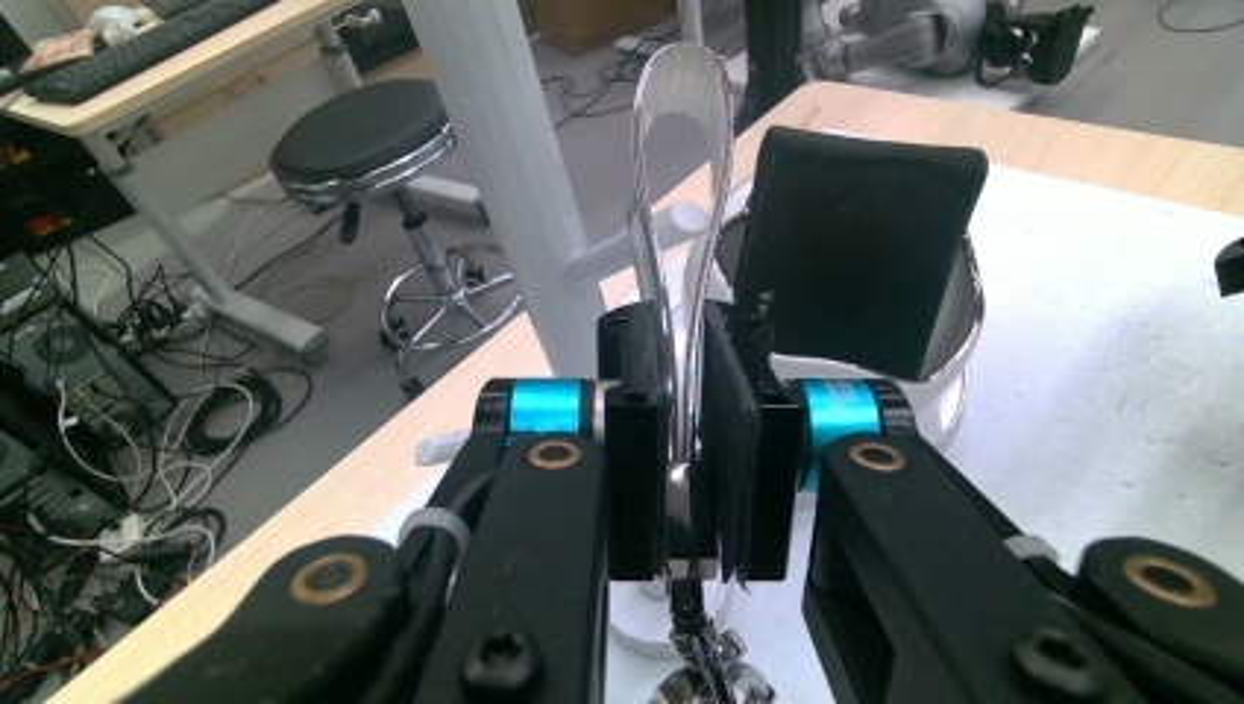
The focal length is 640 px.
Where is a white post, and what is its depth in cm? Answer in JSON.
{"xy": [500, 162], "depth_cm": 14.2}
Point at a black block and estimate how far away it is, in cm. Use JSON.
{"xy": [858, 250], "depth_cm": 26.7}
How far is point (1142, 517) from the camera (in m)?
0.270
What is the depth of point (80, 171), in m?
1.978
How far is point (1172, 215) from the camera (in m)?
0.390
